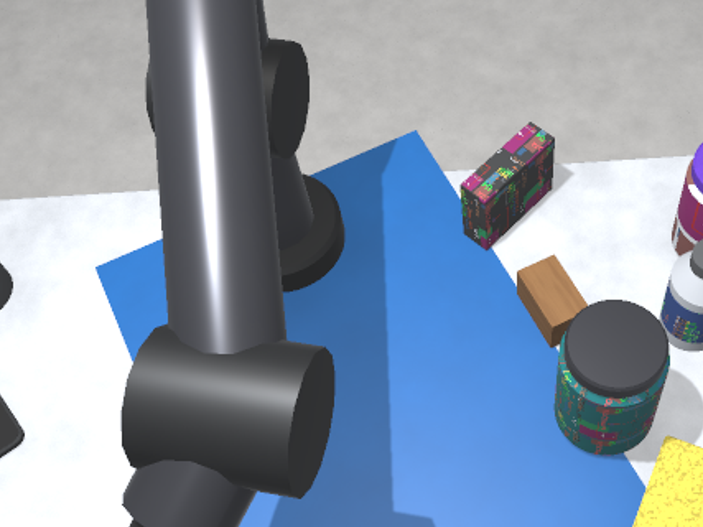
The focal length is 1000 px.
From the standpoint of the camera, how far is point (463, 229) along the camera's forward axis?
88.0 cm

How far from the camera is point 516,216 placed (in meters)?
0.875

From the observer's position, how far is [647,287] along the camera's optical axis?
83.2cm

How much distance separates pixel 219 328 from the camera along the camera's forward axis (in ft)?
1.773

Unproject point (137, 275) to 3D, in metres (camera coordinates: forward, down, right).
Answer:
(0.909, 0.012, -0.186)

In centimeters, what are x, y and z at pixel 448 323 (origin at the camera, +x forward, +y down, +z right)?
(84.0, 5.1, 8.2)

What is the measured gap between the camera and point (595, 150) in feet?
6.176

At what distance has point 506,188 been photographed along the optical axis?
826 millimetres

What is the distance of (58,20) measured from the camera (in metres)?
2.253

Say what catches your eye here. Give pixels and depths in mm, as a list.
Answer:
- block [549,297]: 798 mm
- box [507,185]: 825 mm

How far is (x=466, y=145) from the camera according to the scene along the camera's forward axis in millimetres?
1929
